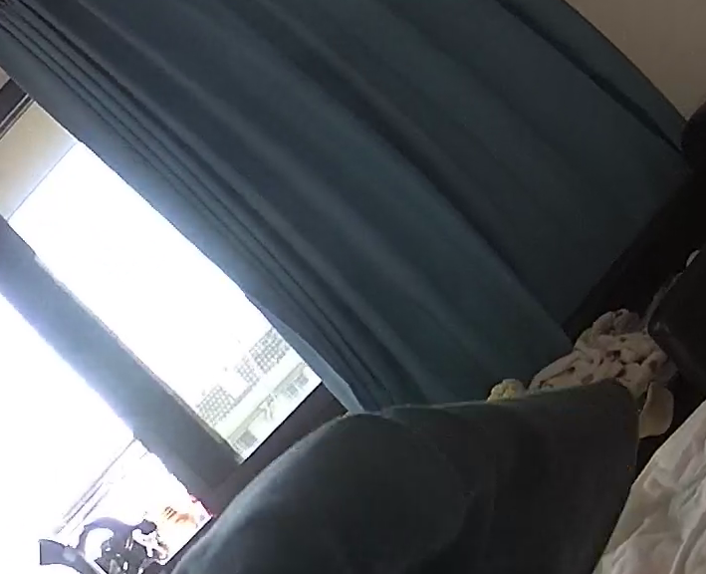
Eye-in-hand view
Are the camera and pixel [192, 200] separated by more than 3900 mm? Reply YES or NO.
NO
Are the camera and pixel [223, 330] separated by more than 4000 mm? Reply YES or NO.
NO
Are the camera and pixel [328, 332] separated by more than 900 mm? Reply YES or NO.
YES
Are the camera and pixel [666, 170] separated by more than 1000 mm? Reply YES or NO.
YES
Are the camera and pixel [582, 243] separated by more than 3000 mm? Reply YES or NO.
NO
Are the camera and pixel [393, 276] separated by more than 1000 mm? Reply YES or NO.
YES
